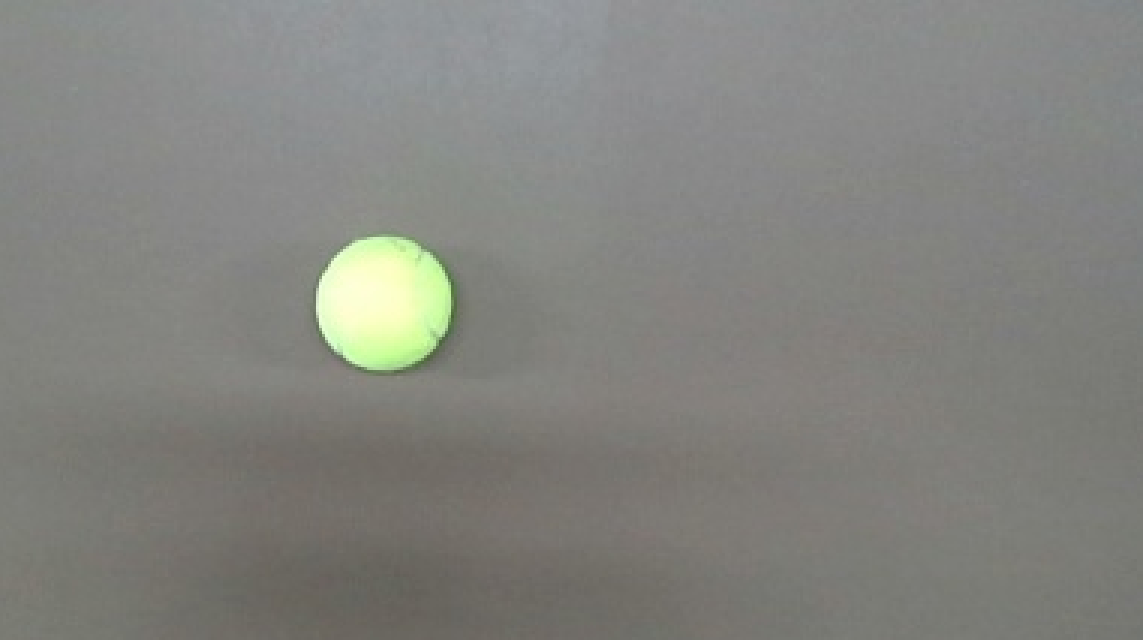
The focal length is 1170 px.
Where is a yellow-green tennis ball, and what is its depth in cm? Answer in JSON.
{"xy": [386, 286], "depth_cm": 55.3}
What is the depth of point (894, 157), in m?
0.598
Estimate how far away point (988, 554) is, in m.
0.614
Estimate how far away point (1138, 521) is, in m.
0.613
